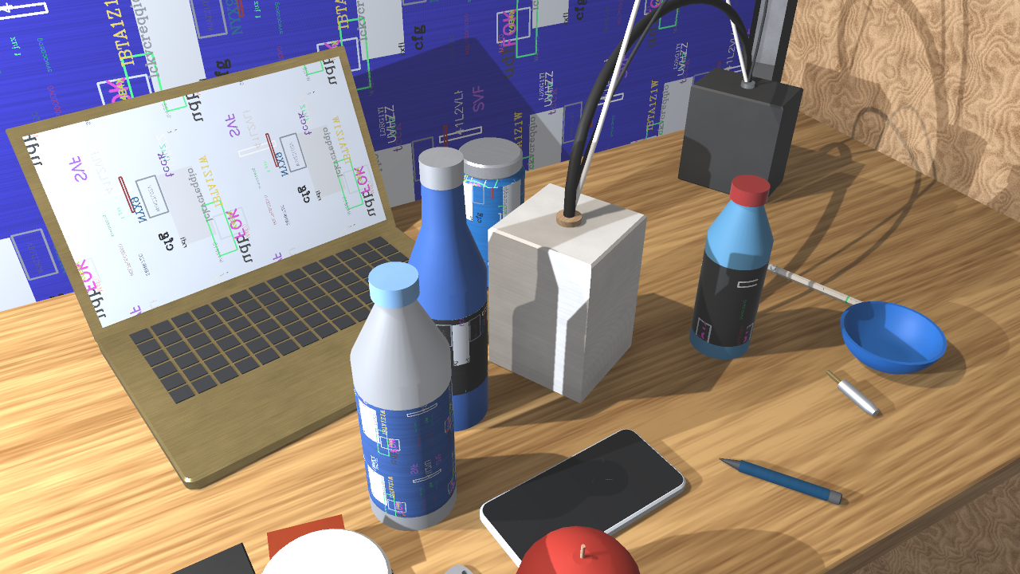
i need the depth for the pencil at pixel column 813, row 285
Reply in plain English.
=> Measured from the camera, the pencil at pixel column 813, row 285 is 826 millimetres away.
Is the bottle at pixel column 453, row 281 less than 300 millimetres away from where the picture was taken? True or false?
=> false
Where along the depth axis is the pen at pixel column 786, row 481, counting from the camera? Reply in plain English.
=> The z-distance from the camera to the pen at pixel column 786, row 481 is 621 millimetres.
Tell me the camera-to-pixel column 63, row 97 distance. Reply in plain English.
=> Looking through the camera, pixel column 63, row 97 is about 819 millimetres away.
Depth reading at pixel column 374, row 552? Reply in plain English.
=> From the viewpoint of this photo, pixel column 374, row 552 is 443 millimetres away.
